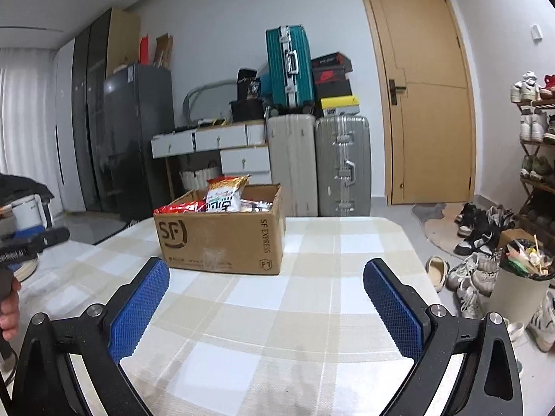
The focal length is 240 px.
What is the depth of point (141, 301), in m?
0.073
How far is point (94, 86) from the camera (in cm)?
202.3
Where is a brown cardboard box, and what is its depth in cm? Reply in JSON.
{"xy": [234, 243], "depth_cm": 35.8}
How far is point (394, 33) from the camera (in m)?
1.577
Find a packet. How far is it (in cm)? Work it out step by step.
Position in the image: (224, 192)
Opposite edges: (206, 193), (241, 193)
Span in pixels = 241 - 206 = 35 px
True span ≈ 6.2 cm
Depth = focal length · true span / span in pixels = 240 · 6.2 / 35 = 42.5 cm
